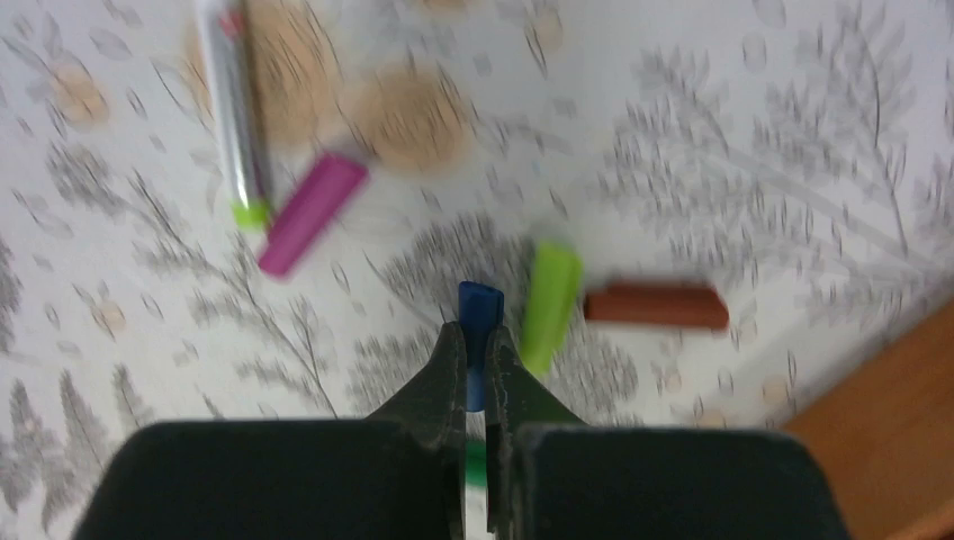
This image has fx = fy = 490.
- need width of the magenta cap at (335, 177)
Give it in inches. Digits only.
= 0.5
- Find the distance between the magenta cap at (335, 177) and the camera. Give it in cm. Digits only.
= 13.2
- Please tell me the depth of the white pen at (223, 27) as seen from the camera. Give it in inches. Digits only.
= 4.8
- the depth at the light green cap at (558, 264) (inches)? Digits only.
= 5.5
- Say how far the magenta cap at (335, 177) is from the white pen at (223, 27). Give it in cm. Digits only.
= 4.5
